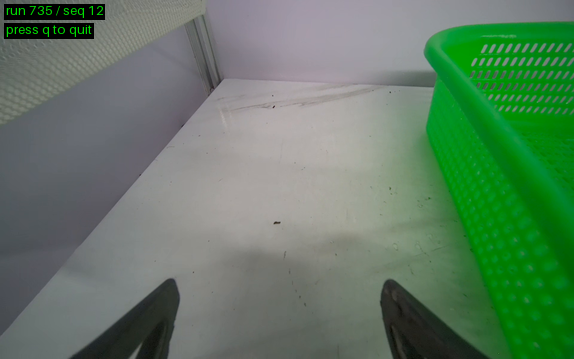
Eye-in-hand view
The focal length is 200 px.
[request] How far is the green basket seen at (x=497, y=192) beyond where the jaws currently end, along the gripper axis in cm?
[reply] About 5.1 centimetres, forward only.
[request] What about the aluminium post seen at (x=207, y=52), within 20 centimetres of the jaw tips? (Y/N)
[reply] N
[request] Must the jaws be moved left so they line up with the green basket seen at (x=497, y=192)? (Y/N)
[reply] N
